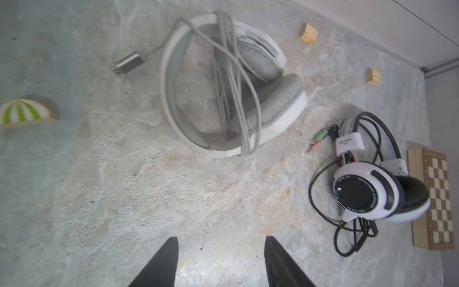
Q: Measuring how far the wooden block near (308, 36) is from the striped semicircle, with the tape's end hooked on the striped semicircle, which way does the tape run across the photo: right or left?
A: right
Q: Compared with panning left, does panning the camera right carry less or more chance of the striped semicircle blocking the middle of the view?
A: less
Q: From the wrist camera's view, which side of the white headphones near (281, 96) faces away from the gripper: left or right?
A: right
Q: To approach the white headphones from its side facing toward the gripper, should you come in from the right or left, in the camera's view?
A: left
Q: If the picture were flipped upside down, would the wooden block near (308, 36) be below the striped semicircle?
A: yes
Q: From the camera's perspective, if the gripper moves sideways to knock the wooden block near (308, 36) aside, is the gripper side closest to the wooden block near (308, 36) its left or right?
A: right
